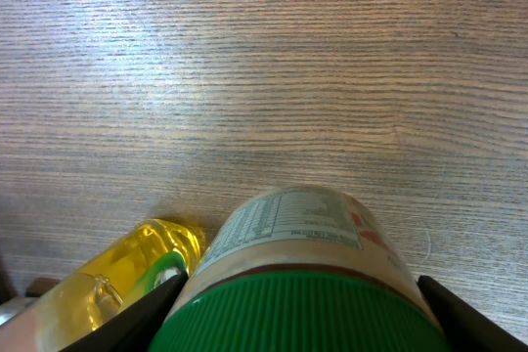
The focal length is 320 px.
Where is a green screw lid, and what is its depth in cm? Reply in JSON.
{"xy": [277, 311], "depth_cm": 5.5}
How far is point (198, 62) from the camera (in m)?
0.167
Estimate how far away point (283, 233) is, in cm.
7.6
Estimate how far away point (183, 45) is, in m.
0.166
